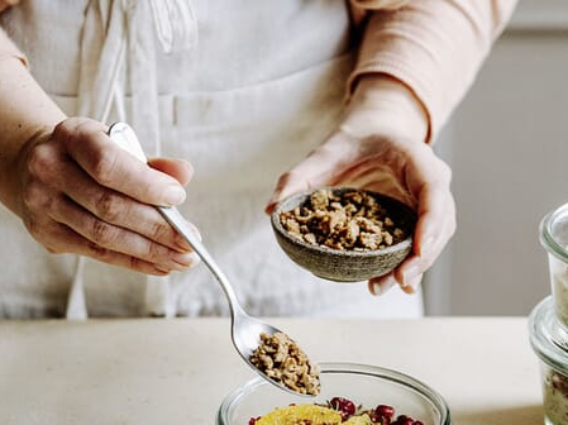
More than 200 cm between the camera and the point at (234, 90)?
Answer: no
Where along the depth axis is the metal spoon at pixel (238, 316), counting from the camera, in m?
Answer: 0.883 m or so.
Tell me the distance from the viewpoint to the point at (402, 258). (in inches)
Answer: It's roughly 35.1 in from the lens.
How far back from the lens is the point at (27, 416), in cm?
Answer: About 92.4 cm from the camera.
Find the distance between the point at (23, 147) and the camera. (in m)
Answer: I'd estimate 0.906 m.
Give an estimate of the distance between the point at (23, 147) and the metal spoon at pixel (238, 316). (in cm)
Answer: They're about 14.5 cm apart.
